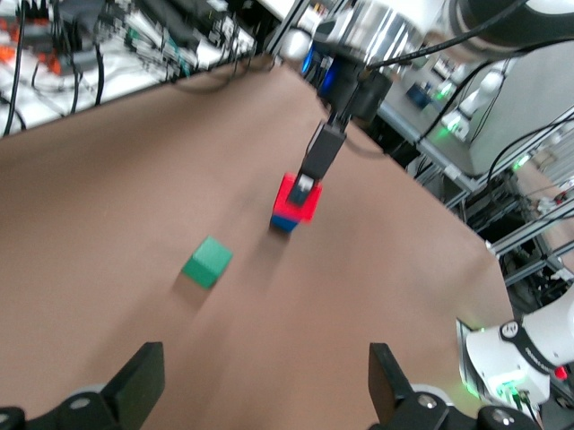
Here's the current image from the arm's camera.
Of the spot at pixel x=157, y=306 and the spot at pixel x=239, y=26, the one farther from the camera is the spot at pixel x=239, y=26.
In this image, the spot at pixel x=172, y=262 is behind the spot at pixel x=125, y=306 by roughly 79 mm.
Weighing the spot at pixel x=67, y=270 against the spot at pixel x=256, y=157 for camera distance, the nearer is the spot at pixel x=67, y=270.
In the real scene, the spot at pixel x=67, y=270 and the spot at pixel x=256, y=157 are separated by 489 mm, point to point.
Seen from the camera, the spot at pixel x=474, y=27 lies at a depth of 352 mm.
